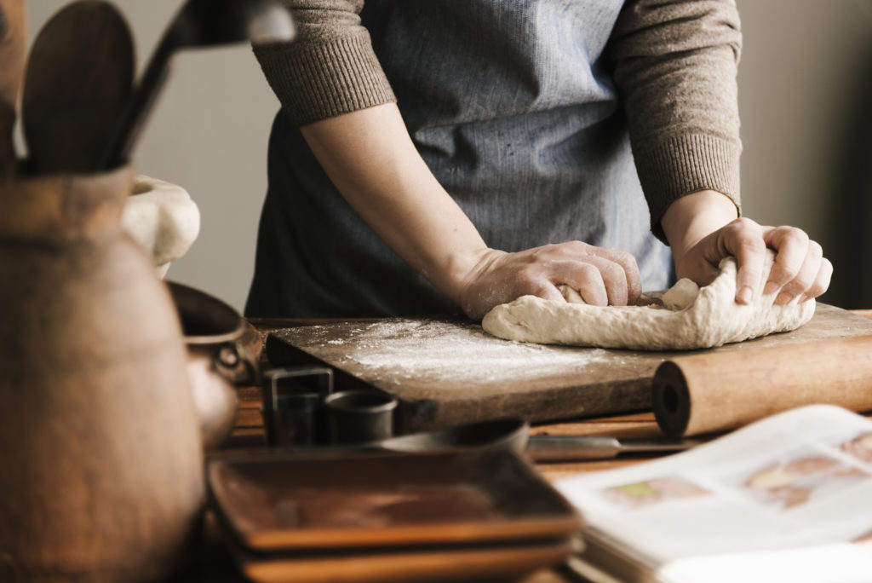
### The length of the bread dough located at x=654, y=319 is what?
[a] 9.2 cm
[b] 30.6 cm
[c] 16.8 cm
b

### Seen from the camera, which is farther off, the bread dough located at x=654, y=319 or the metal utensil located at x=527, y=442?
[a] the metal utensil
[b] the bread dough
b

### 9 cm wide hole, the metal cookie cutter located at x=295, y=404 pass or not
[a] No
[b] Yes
b

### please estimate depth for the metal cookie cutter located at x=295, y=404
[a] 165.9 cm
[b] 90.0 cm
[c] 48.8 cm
b

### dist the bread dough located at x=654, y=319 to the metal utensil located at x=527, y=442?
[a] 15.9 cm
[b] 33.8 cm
b

